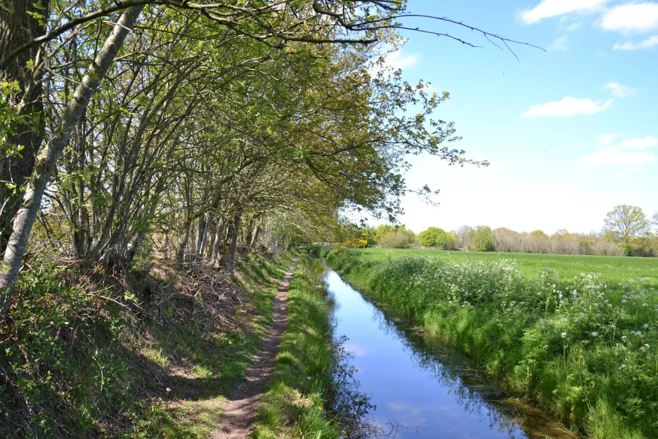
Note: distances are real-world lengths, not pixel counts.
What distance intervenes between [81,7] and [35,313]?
3418mm

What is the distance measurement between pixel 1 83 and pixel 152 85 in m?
2.70

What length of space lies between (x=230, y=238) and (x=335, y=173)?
9.21 meters

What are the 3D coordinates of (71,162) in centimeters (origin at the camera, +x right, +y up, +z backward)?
(-384, 85, -567)

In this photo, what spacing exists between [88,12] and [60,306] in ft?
11.7

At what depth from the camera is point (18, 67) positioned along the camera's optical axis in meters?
3.93

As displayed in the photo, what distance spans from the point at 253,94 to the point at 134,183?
8.10 feet

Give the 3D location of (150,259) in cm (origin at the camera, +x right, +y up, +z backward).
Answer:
(-383, -86, -816)

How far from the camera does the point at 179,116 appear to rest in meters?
6.32

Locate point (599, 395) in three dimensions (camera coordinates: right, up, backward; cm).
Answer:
(470, -306, -659)

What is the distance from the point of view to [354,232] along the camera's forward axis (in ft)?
43.4

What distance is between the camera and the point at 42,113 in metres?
4.04

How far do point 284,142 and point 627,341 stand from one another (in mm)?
7525

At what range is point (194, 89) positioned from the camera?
17.6 ft

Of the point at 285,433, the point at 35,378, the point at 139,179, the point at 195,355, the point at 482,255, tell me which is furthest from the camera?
the point at 482,255

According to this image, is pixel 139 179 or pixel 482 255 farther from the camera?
pixel 482 255

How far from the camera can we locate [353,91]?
25.1 feet

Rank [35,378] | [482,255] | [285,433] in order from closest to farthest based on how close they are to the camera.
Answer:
1. [35,378]
2. [285,433]
3. [482,255]

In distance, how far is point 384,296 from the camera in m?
20.0

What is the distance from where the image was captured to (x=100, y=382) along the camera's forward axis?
468 centimetres

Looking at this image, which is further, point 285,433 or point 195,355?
point 195,355

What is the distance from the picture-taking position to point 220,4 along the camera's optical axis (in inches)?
89.7

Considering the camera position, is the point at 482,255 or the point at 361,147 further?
the point at 482,255
